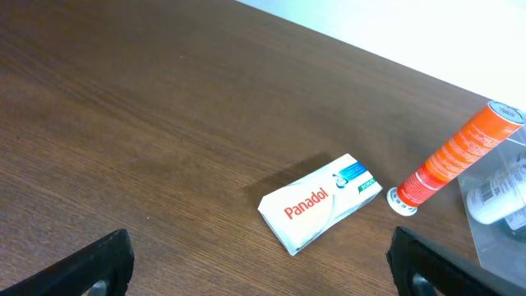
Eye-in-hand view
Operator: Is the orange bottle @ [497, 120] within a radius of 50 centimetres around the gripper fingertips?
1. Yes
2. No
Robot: 1.
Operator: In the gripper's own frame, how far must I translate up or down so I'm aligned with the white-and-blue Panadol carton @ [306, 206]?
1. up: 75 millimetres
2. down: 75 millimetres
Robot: 2.
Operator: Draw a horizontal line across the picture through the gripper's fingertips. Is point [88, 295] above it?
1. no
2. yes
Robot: 1.
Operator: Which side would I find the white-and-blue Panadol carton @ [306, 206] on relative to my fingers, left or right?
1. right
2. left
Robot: 1.
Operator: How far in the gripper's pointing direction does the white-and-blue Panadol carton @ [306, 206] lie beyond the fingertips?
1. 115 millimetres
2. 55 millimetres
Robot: 1.
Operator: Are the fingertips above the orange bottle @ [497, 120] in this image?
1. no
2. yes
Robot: 1.
